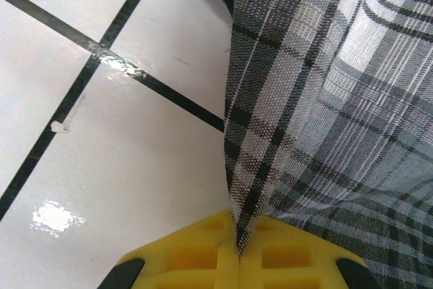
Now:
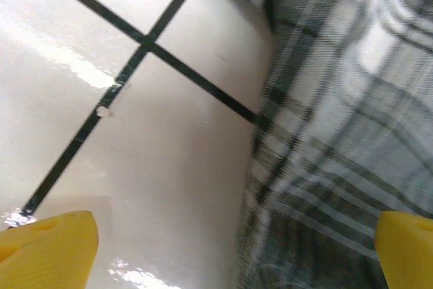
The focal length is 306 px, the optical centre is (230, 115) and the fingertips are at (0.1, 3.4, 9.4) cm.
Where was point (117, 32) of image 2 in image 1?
[67, 41]
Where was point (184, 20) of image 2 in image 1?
[139, 23]
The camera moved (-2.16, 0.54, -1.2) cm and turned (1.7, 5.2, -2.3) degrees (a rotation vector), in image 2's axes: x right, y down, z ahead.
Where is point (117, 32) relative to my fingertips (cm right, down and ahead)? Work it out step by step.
Match in image 1: (67, 41)
Lens distortion: small
Without the rotation = (67, 41) rotated by (-1.7, -5.2, 2.3) degrees = (34, 39)
Parallax in x = 34 - 117 = -83 px
Pixels from centre = 34 - 230 = -196 px
Depth = (focal length * move right - pixels from centre * move ahead) / parallax = (306 * (-2.16) - (-196) * (-1.2)) / (-83) = (-660.96 - 235.2) / (-83) = -896.16 / (-83) = 10.8 cm
Right of the camera = (x - centre x) * depth / focal length = (117 - 230) * 10.8 / 306 = -4.0 cm
Down from the camera = (y - centre y) * depth / focal length = (32 - 115) * 10.8 / 306 = -2.9 cm
From the fingertips = (right, down, depth) - fingertips = (-4.0, -2.9, 10.8) - (0.1, 3.4, 9.4) = (-4.1, -6.3, 1.4) cm
Between the fingers? no
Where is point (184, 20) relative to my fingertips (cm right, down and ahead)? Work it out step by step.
Match in image 1: (139, 23)
Lens distortion: small
Without the rotation = (139, 23) rotated by (-1.7, -5.2, 2.3) degrees = (113, 26)
Parallax in x = 113 - 184 = -71 px
Pixels from centre = 113 - 230 = -117 px
Depth = (focal length * move right - pixels from centre * move ahead) / parallax = (306 * (-2.16) - (-117) * (-1.2)) / (-71) = (-660.96 - 140.4) / (-71) = -801.36 / (-71) = 11.3 cm
Right of the camera = (x - centre x) * depth / focal length = (184 - 230) * 11.3 / 306 = -1.7 cm
Down from the camera = (y - centre y) * depth / focal length = (20 - 115) * 11.3 / 306 = -3.5 cm
From the fingertips = (right, down, depth) - fingertips = (-1.7, -3.5, 11.3) - (0.1, 3.4, 9.4) = (-1.8, -6.9, 1.9) cm
Between the fingers? no
